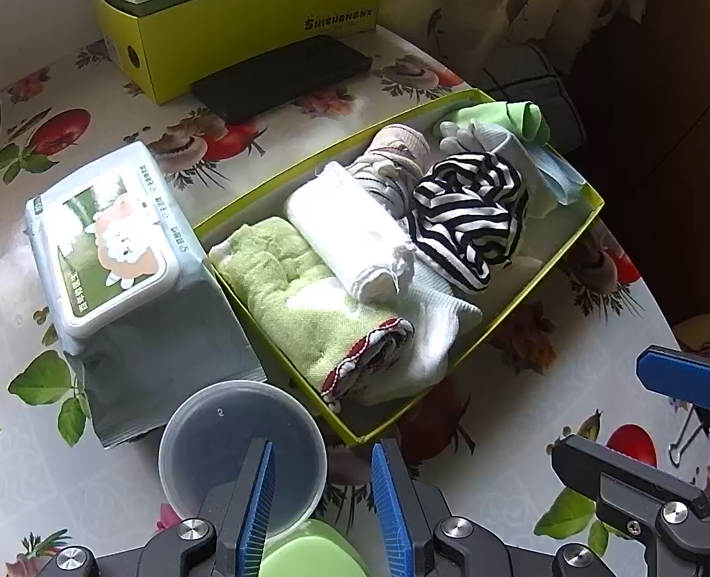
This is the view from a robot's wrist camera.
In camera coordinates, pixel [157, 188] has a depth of 0.20 m.
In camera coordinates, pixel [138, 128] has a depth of 0.30 m.
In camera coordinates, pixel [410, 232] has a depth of 0.25 m.
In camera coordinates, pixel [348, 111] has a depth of 0.34 m.
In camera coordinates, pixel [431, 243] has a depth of 0.23 m.
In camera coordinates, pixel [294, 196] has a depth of 0.25 m.
